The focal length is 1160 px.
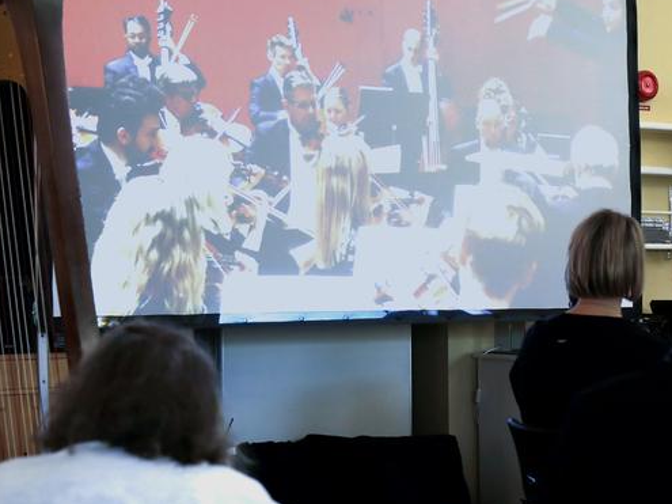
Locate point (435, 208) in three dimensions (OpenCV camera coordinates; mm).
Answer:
(419, -184, 4905)

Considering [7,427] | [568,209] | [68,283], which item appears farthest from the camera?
[568,209]

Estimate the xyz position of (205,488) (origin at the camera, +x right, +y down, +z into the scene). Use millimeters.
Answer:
(-137, 250, 1245)

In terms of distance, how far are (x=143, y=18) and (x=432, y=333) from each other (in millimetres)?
1897

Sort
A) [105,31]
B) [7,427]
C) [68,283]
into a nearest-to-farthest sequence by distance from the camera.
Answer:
[68,283] < [7,427] < [105,31]

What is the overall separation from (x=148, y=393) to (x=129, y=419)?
35 mm

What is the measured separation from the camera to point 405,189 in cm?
486

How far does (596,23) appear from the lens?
529 centimetres

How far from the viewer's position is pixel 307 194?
15.4 feet

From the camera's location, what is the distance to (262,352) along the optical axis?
481cm

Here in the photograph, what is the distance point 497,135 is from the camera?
16.5ft

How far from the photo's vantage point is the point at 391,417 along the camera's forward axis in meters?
5.05

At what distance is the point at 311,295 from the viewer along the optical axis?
184 inches

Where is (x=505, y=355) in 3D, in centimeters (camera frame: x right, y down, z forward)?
(72, 44, 490)

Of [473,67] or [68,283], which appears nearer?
[68,283]

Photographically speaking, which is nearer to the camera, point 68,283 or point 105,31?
point 68,283

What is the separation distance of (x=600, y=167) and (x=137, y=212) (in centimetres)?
214

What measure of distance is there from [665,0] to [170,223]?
2860mm

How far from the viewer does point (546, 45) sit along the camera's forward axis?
5.16 m

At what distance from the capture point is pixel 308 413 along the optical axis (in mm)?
4905

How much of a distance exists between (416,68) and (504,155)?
1.80 feet

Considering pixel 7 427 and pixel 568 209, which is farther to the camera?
pixel 568 209

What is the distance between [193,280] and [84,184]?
0.54m
